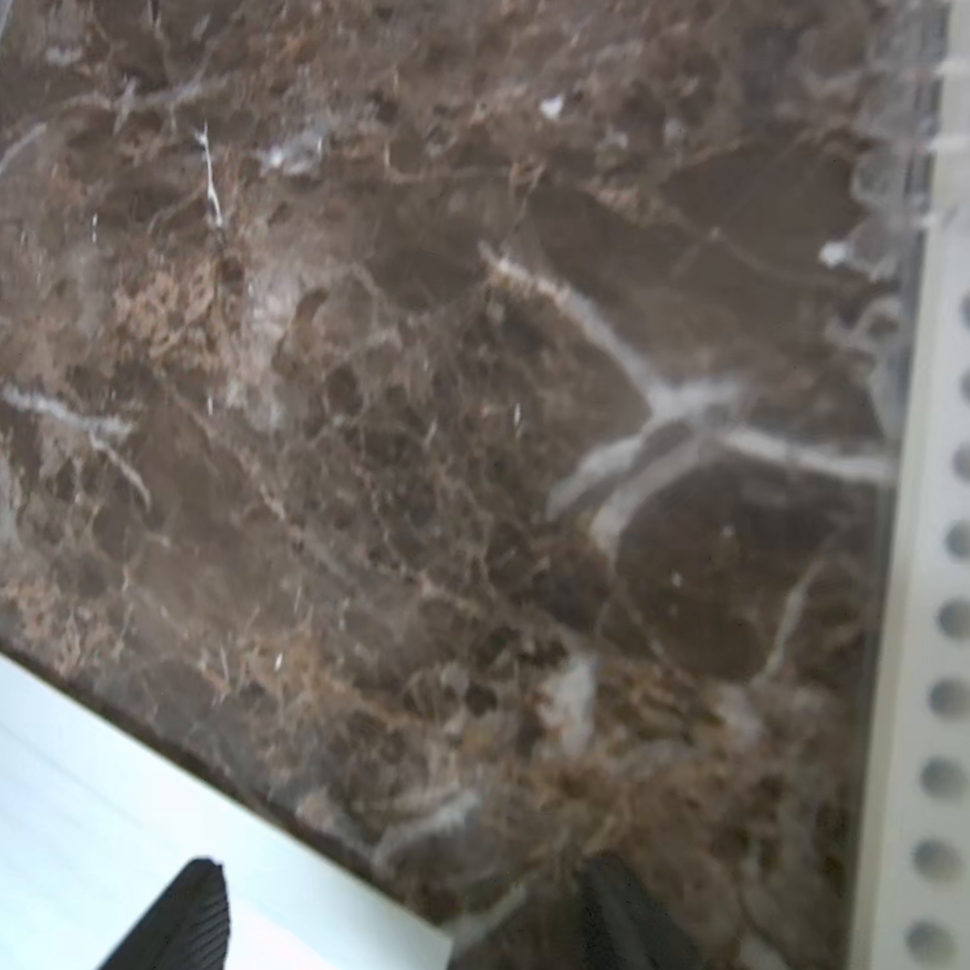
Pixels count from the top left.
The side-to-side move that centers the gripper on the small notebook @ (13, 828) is 0.094 m left.
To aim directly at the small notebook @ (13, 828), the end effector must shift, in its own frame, down.
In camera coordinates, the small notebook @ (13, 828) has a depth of 0.146 m.
